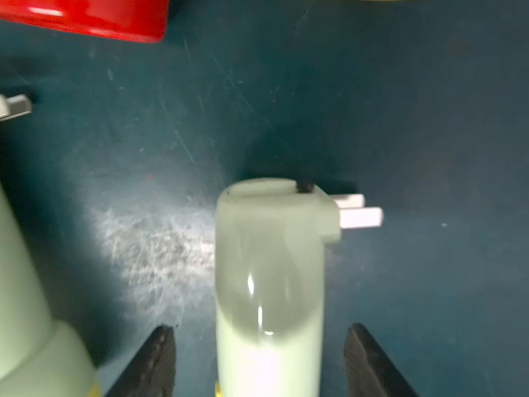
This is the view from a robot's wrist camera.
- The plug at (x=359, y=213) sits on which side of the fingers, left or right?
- Right
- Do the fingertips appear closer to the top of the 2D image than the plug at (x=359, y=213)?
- No
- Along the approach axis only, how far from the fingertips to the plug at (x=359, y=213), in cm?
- 3.7 cm
